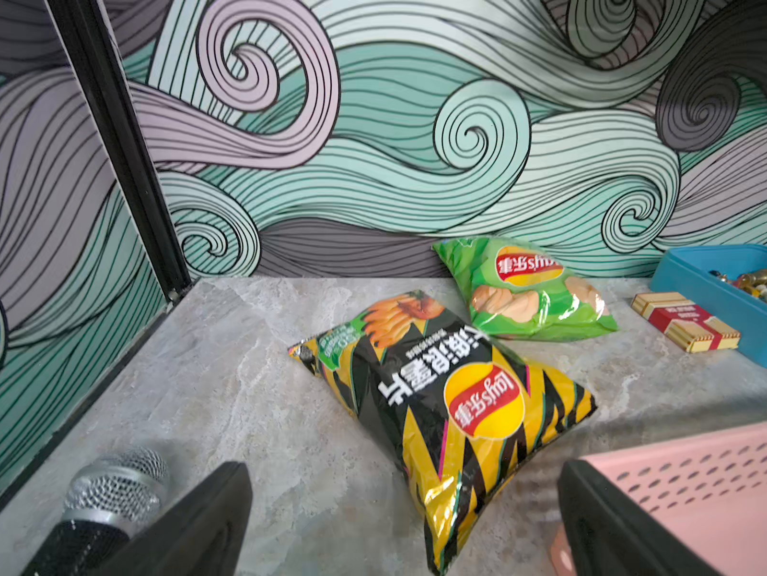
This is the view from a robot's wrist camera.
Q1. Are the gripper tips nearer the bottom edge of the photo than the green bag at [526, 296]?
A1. Yes.

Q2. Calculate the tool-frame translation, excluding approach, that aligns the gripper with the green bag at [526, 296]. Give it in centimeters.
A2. Right by 13.3 centimeters and down by 7.3 centimeters.

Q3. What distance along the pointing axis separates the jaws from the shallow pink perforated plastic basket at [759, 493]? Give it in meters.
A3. 0.089 meters.

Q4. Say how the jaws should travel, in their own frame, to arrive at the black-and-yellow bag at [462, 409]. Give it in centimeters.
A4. Right by 4.1 centimeters, down by 8.2 centimeters and forward by 10.5 centimeters.

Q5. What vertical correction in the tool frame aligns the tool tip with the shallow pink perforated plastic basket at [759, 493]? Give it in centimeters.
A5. Down by 14.5 centimeters.

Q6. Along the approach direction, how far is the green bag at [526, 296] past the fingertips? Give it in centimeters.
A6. 24.8 centimeters.

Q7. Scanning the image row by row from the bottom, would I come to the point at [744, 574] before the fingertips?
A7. Yes.

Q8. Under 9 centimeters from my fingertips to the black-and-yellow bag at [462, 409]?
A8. No.

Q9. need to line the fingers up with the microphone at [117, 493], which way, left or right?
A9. Left.

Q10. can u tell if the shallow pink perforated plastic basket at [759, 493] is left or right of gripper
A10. Right.

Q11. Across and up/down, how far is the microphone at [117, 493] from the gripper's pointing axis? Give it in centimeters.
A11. Left by 16.6 centimeters and down by 9.2 centimeters.

